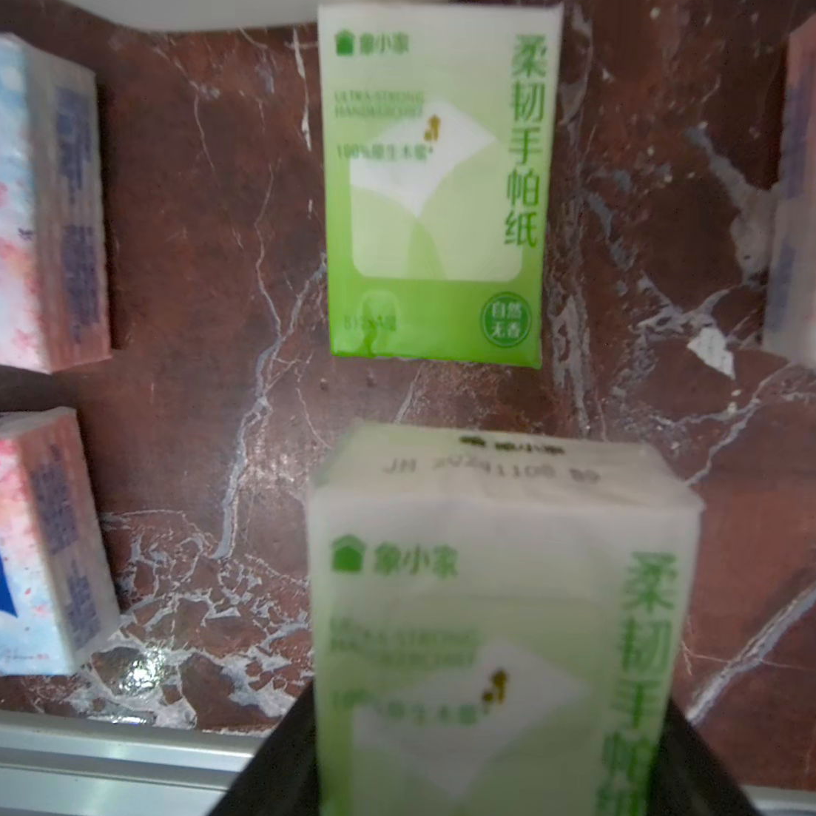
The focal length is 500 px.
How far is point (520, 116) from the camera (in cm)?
10.8
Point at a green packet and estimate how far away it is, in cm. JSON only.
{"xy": [501, 623], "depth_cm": 6.5}
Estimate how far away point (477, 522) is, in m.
0.064
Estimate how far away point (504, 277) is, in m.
0.117
